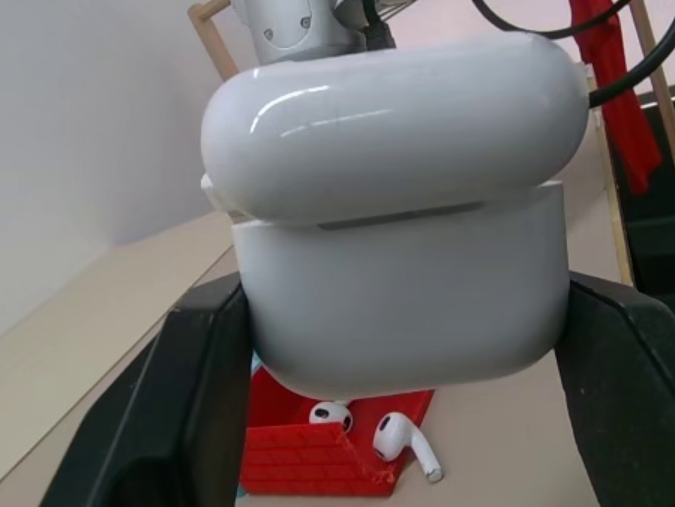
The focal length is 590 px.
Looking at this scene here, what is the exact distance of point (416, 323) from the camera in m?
0.084

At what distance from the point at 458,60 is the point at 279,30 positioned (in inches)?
7.97

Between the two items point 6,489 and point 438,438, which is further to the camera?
point 6,489

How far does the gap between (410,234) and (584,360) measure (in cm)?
3.1

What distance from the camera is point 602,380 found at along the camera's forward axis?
0.253 ft

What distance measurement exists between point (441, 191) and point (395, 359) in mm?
26

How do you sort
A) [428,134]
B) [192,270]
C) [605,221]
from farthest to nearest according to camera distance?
1. [192,270]
2. [605,221]
3. [428,134]

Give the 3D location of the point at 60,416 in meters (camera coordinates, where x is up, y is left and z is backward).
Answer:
(-0.119, 0.201, -0.425)

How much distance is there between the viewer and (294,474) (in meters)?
0.223

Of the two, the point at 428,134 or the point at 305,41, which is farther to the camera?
the point at 305,41

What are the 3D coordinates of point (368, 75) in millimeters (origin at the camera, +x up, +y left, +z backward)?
(21, -4, -70)

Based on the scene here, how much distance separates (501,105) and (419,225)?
20 millimetres

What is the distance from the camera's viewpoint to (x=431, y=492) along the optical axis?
197 millimetres

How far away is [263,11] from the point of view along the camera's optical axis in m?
0.255

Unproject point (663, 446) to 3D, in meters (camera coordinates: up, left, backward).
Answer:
(-0.021, -0.036, -0.063)

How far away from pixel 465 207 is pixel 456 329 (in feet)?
0.057

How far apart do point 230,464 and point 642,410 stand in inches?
2.02

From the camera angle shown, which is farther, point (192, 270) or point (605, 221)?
point (192, 270)

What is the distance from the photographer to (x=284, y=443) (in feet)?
0.718

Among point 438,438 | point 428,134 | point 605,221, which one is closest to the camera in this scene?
point 428,134

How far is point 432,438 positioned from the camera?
222 mm

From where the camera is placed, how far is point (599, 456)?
3.05 inches

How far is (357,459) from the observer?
0.208 m
